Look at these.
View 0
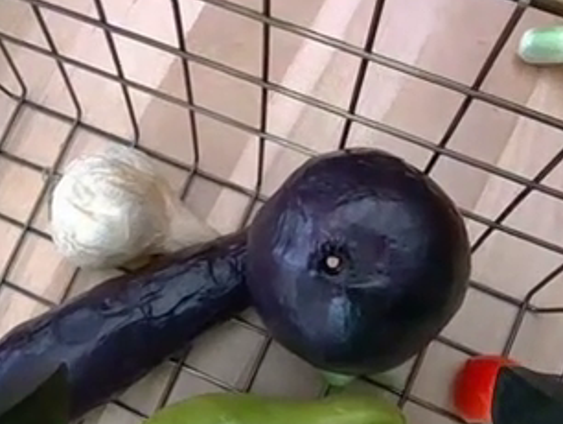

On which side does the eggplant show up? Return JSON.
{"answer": "left"}
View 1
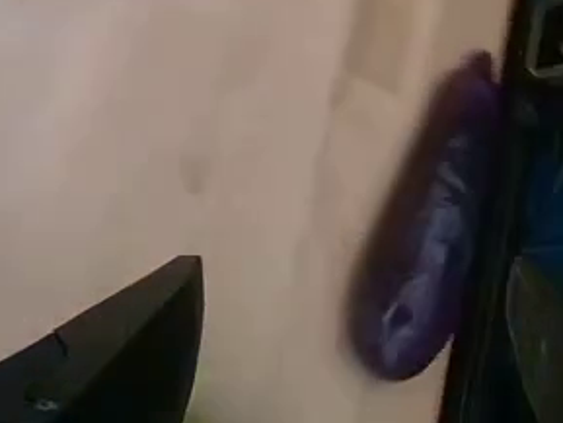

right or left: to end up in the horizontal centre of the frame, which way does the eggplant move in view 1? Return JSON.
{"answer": "left"}
